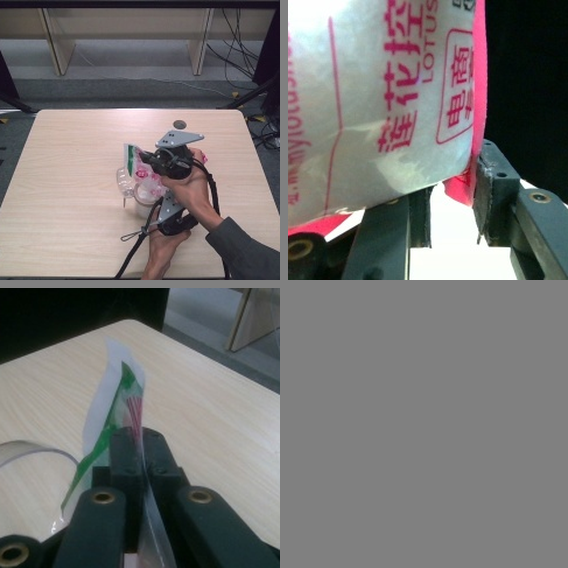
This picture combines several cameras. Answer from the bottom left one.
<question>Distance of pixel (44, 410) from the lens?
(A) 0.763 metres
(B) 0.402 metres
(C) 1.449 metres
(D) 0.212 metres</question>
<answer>B</answer>
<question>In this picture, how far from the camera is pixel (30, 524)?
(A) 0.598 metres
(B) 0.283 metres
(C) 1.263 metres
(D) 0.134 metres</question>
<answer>B</answer>
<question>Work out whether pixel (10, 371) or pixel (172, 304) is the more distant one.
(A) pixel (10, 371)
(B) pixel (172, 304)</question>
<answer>B</answer>
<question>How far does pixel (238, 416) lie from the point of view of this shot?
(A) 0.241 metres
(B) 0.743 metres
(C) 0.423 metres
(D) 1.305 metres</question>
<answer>C</answer>
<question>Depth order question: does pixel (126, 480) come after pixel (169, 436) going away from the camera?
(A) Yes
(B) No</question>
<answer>B</answer>
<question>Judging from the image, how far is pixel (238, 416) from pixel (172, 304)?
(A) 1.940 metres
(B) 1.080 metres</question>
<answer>A</answer>
